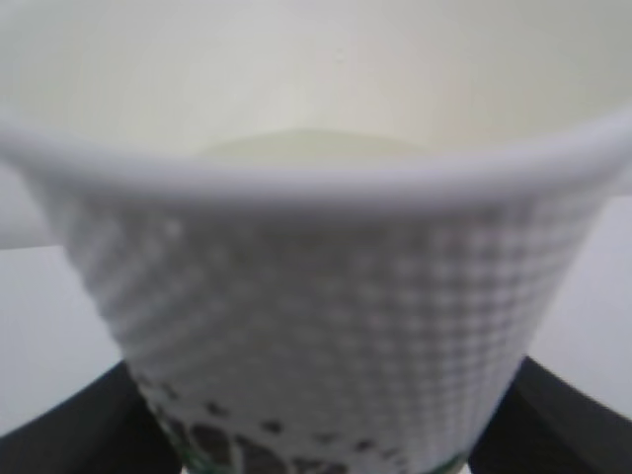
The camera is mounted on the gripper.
**Work out how far the spot at (4, 334) is from the camera's viewpoint. [centimetres]**
26.7 cm

**Which one is less deep in the scene, the spot at (575, 279) or the spot at (118, 426)?**
the spot at (118, 426)

**Identify whichever of the spot at (74, 457) and the spot at (48, 340) lies farther from the camera.**
the spot at (48, 340)

**I'd like the distance from the camera to the spot at (42, 405). [centimetres]**
23.2 cm

**Give me the range from the camera to the spot at (15, 289). [centimetres]**
29.6 cm

